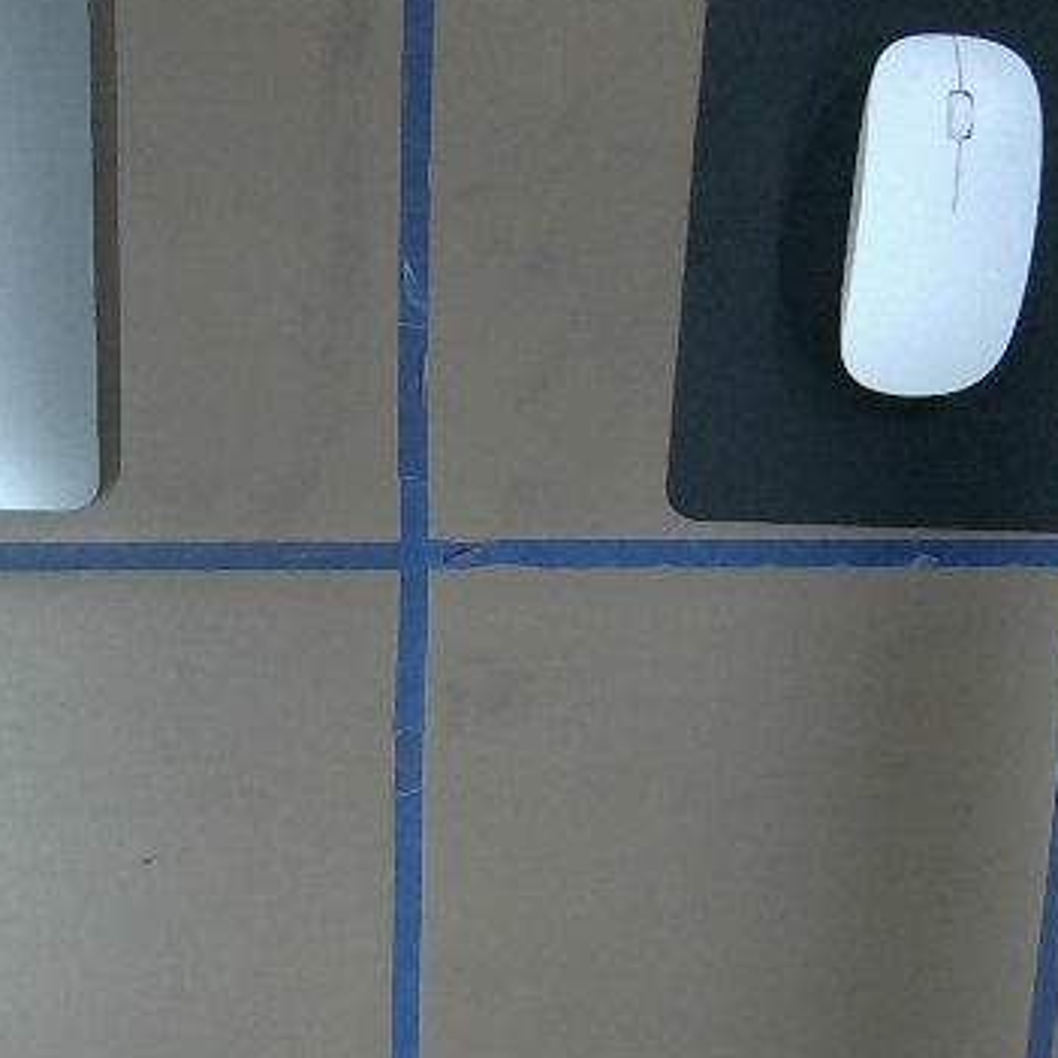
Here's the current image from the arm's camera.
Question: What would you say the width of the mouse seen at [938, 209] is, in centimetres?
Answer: about 6.1cm

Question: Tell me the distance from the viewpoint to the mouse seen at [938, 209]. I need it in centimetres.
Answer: about 44.6cm

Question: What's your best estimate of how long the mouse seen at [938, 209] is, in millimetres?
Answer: about 113mm

